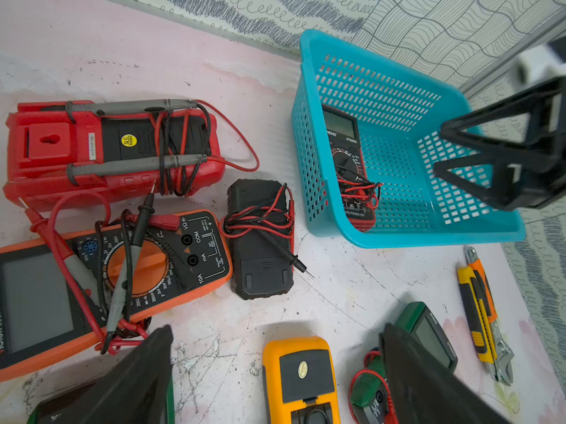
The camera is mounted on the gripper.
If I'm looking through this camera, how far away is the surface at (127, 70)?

around 289 mm

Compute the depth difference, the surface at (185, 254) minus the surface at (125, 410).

around 150 mm

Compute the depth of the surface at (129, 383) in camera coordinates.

around 69 mm

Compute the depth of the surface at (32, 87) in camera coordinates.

around 239 mm

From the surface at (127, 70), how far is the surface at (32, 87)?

around 94 mm

